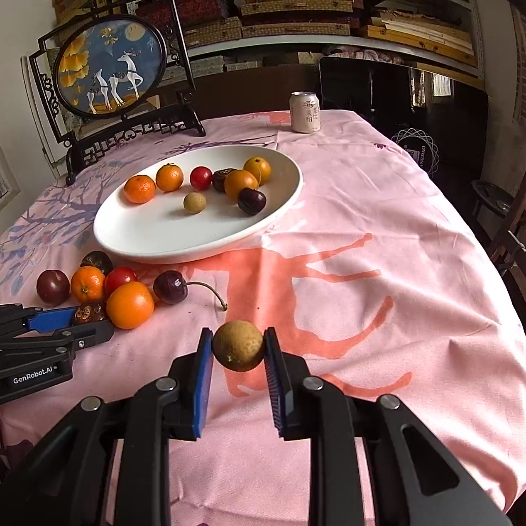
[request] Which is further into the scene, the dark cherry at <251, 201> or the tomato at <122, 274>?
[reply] The dark cherry.
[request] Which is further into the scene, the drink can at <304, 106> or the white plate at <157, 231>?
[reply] The drink can.
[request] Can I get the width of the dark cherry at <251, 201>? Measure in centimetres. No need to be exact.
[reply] 3 cm.
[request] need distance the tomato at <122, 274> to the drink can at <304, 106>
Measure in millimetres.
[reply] 477 mm.
